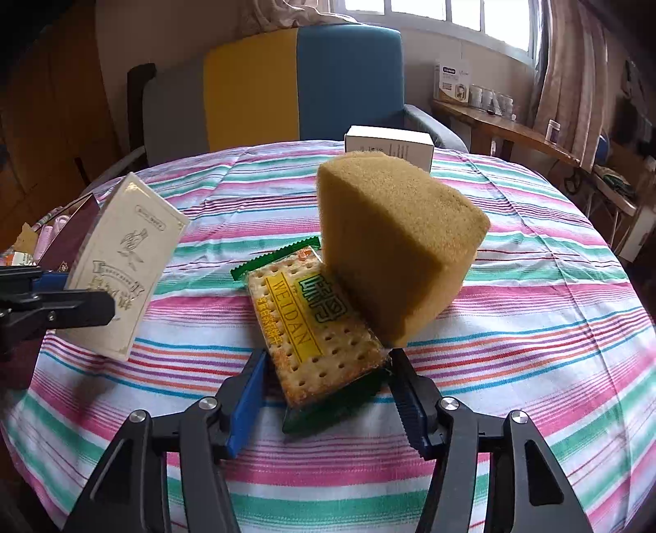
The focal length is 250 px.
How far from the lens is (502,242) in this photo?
186 mm

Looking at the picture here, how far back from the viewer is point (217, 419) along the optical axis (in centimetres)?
7.1

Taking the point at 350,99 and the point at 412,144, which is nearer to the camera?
the point at 412,144

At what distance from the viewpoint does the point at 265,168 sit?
0.301 meters

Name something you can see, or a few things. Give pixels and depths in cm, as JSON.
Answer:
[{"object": "cracker pack", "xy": [315, 324], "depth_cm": 11.9}, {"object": "yellow sponge wedge", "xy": [393, 250], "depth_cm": 9.0}]

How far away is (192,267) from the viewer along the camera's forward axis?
0.181m

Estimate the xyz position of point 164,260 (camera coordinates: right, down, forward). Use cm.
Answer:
(-8.9, -1.5, 11.6)

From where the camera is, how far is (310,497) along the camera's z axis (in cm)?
7.9

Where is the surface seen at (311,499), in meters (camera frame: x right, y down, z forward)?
(-0.007, 0.089, 0.078)

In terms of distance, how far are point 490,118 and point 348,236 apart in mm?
1017

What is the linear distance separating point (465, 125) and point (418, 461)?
3.156 ft

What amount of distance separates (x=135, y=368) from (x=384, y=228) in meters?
0.161

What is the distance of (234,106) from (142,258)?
0.943 meters

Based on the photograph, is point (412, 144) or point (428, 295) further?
point (412, 144)

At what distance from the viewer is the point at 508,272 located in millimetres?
161

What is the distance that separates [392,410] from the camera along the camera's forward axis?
4.17 inches

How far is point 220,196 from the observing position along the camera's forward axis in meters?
0.257

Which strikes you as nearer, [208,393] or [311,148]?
[208,393]
